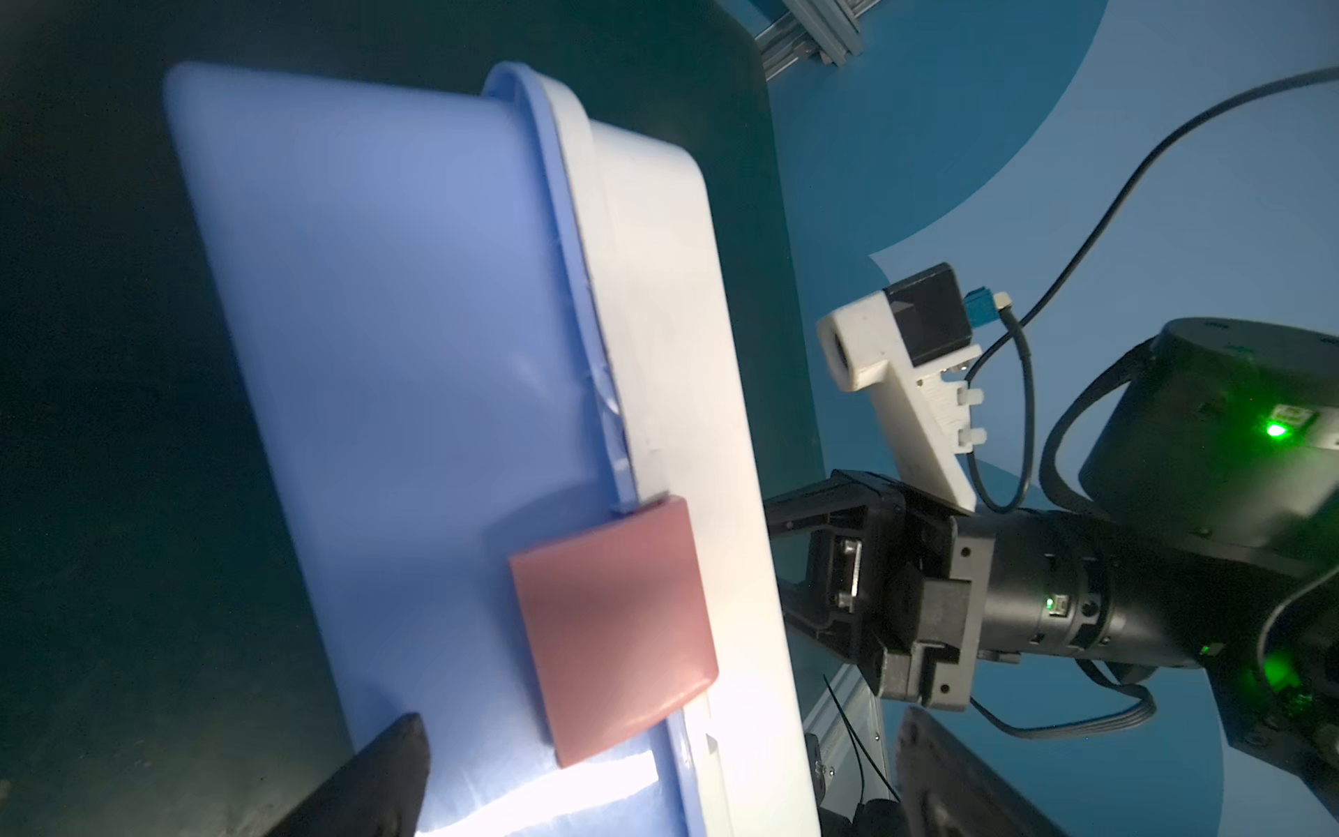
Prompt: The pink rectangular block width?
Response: Approximately 1.6 inches.

